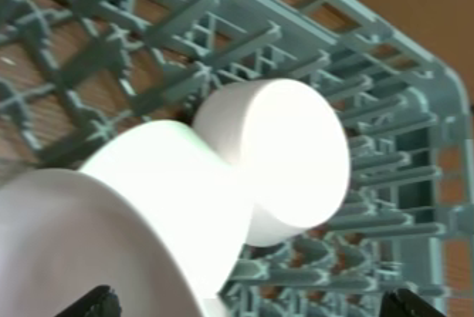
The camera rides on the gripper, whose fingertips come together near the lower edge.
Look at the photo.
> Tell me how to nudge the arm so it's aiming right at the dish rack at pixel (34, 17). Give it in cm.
left 12.4 centimeters and up 2.7 centimeters
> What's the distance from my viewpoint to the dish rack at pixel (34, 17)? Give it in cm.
roughly 26.1 centimeters
